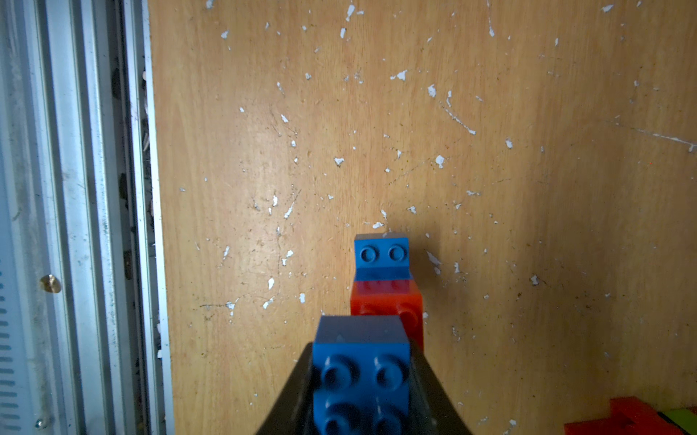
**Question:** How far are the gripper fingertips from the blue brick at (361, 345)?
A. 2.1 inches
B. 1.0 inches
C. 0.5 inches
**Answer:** B.

